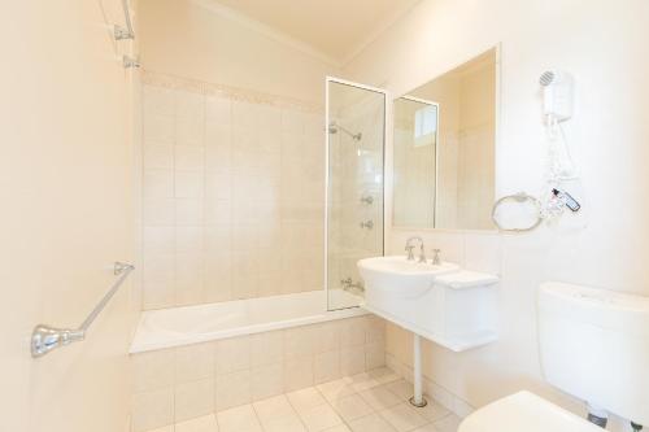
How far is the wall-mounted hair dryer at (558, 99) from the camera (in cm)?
123.9
